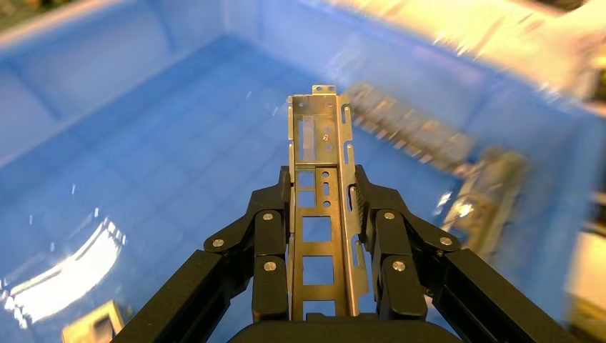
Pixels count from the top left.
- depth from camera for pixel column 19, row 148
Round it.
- 25 cm or so.
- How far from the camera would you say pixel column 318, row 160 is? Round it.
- Maybe 17 cm.
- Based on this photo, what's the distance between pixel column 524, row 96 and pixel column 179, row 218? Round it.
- Straight line: 26 cm.
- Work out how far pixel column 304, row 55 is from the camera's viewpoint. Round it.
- Estimated at 31 cm.
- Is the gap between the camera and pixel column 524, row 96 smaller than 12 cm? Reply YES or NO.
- NO
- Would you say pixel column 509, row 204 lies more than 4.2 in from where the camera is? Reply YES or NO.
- YES
